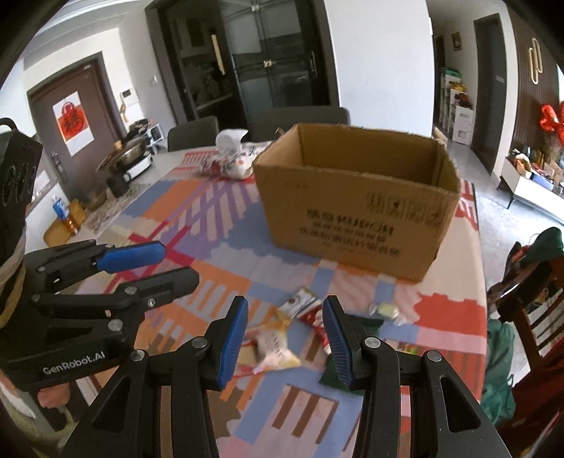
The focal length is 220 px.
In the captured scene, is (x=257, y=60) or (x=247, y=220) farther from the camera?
(x=257, y=60)

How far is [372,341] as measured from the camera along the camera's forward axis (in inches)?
2.98

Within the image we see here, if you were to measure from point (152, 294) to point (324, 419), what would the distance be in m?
0.202

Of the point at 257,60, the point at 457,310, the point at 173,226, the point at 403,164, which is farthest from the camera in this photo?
the point at 257,60

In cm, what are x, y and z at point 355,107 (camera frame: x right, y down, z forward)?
(43.2, -83.9, 110.9)

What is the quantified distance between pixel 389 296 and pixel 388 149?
0.212 meters

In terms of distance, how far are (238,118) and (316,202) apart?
5.721 feet

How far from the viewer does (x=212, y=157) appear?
0.557m

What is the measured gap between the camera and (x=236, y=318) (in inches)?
3.86

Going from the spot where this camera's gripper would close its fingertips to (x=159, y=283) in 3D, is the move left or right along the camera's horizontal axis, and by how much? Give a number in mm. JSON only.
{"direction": "left", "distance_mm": 73}

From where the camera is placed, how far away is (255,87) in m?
1.348

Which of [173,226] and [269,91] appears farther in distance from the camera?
[269,91]

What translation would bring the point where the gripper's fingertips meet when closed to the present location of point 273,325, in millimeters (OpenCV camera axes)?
(-15, 64, 119)

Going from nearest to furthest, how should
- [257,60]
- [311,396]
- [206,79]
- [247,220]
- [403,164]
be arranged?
[311,396] < [403,164] < [247,220] < [257,60] < [206,79]

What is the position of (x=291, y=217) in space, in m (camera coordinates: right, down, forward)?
(0.008, -0.032, 0.278)

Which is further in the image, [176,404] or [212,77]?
[212,77]

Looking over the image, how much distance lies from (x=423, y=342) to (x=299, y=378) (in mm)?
152

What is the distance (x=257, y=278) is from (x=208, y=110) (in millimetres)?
2443

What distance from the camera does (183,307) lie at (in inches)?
11.56

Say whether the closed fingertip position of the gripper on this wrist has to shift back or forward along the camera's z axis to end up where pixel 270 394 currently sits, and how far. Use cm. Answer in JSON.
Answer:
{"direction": "forward", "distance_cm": 6.5}

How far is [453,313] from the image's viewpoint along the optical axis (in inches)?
8.28

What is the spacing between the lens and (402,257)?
0.774ft

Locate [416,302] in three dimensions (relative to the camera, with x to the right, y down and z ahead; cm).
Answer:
(16.9, 7.7, 23.7)

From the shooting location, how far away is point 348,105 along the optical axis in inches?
44.05

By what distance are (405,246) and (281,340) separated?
17.4cm

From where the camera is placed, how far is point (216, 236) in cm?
39.3

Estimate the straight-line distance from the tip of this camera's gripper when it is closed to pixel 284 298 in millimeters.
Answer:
156
